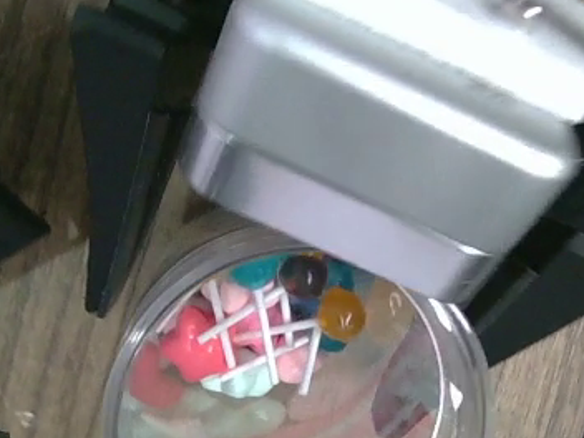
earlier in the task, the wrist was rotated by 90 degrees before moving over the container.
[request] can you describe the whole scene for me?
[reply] a silver block with black gripper fingers on either side takes up the top of the view. below it is a clear round container holding colorful little pieces, including a red flower-like one, an amber bead and some thin white sticks. it all sits over a brownish wood-grain surface.
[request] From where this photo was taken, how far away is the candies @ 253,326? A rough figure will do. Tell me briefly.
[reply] Close to 18 cm.
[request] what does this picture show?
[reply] a gripper is held over a clear round container full of small colorful pieces on a wood-look surface.
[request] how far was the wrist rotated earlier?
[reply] it was rotated by 90 degrees.
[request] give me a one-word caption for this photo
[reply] gripper
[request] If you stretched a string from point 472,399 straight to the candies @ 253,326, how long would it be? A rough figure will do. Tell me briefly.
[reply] Around 6 cm.
